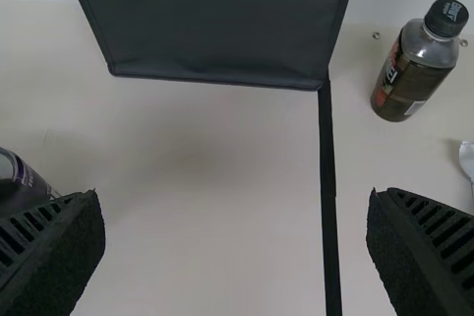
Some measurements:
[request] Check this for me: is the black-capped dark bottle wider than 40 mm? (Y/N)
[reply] Y
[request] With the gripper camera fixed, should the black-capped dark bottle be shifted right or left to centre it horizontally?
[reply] left
